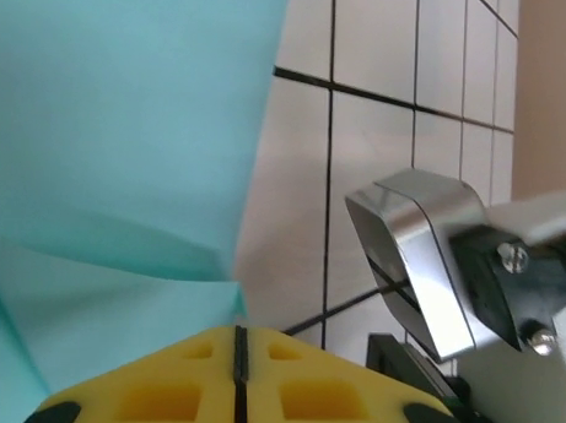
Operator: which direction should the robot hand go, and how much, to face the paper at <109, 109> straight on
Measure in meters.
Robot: left 0.033, up 0.032
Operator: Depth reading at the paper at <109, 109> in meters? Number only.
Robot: 0.123
